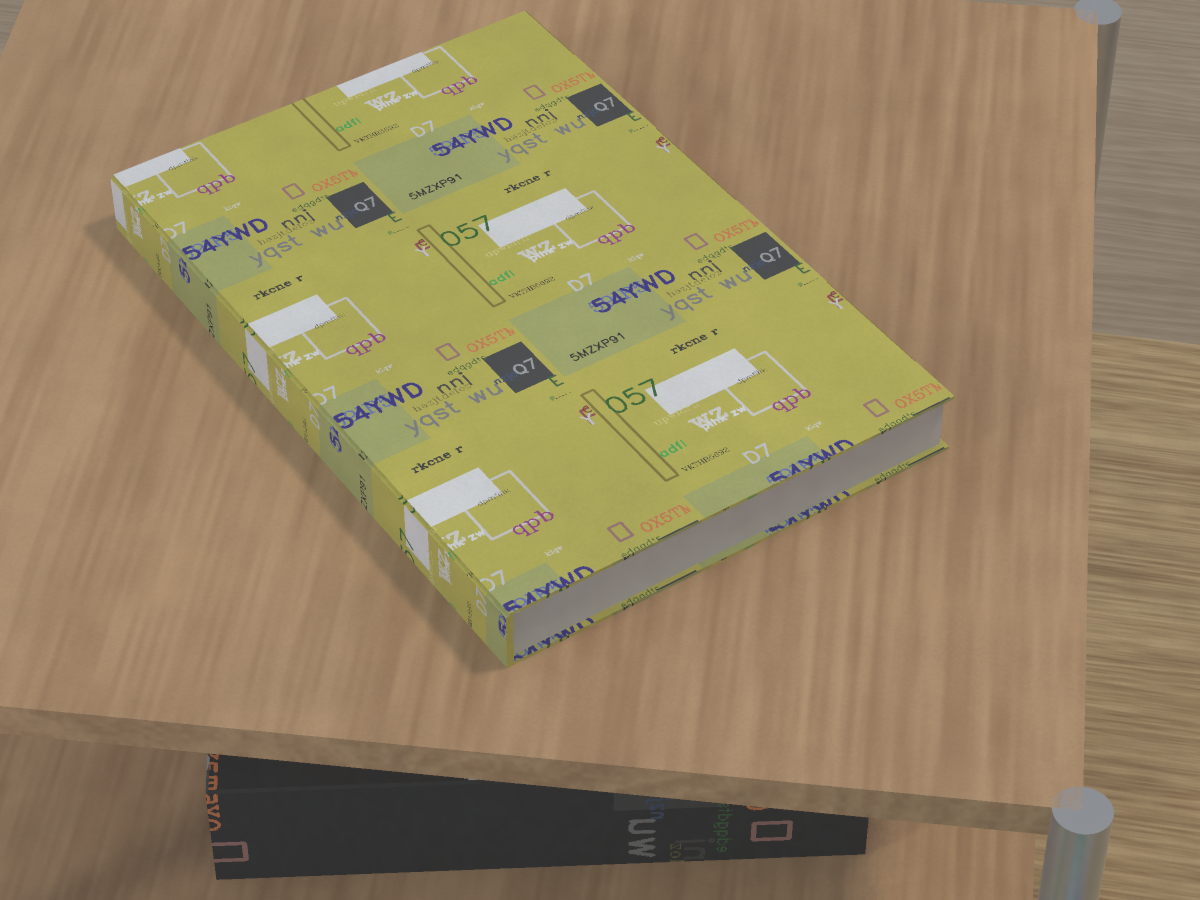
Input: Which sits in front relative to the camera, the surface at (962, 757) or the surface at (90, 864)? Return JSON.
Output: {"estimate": "surface at (962, 757)"}
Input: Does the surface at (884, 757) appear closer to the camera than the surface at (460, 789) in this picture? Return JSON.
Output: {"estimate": true}
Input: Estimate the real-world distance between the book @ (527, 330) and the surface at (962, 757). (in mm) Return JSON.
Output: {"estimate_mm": 164}
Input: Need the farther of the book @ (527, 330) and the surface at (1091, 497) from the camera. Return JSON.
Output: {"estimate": "surface at (1091, 497)"}
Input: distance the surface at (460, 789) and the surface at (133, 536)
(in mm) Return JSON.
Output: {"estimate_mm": 130}
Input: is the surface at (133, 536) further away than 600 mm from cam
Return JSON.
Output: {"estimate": true}
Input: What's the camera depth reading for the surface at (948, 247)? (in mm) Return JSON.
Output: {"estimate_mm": 871}
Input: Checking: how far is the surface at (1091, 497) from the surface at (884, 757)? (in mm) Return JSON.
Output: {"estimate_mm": 489}
